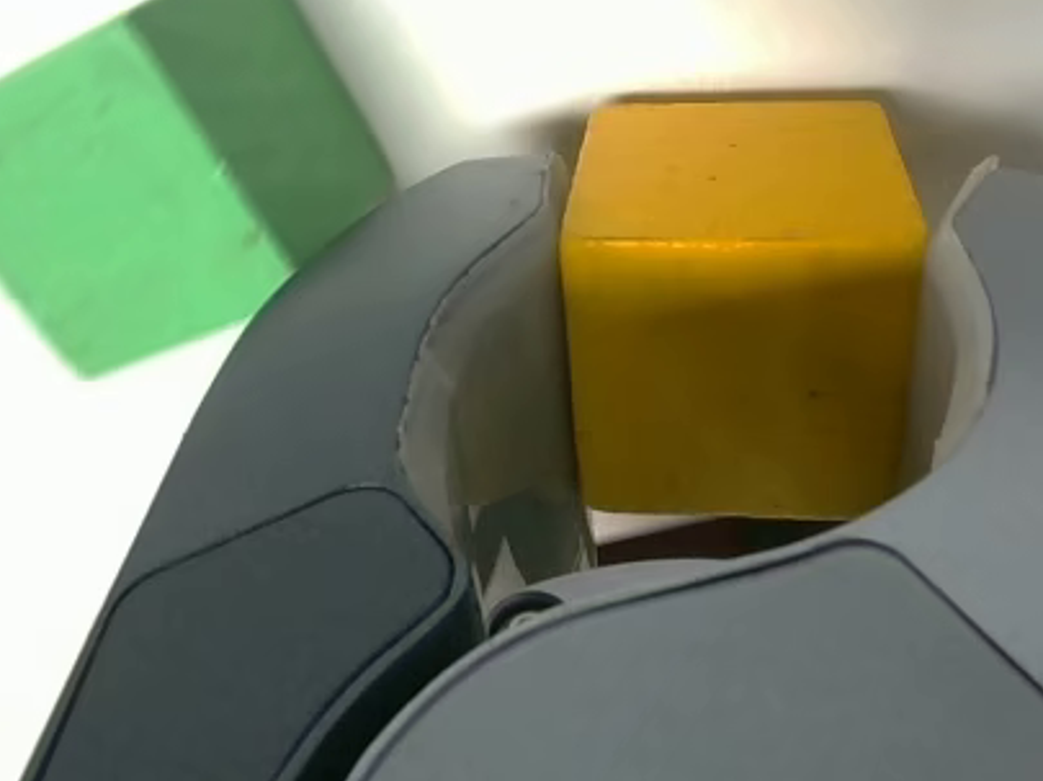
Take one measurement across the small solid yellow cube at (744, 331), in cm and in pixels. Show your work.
Physical size ≈ 5.3 cm
Edges: (744, 101), (744, 514)
Size in pixels = 514 - 101 = 413 px
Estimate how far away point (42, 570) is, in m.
0.22
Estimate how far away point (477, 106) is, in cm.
15.5
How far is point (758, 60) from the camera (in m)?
0.15
